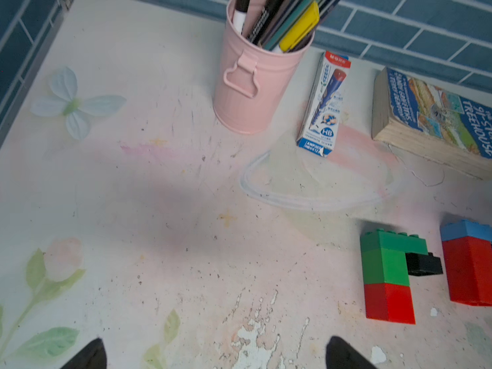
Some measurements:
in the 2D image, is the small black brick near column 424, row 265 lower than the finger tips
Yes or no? No.
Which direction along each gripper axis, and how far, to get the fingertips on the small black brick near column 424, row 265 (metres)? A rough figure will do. right 0.25, down 0.09, forward 0.15
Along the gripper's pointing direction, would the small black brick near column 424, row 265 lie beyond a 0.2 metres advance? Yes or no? No.
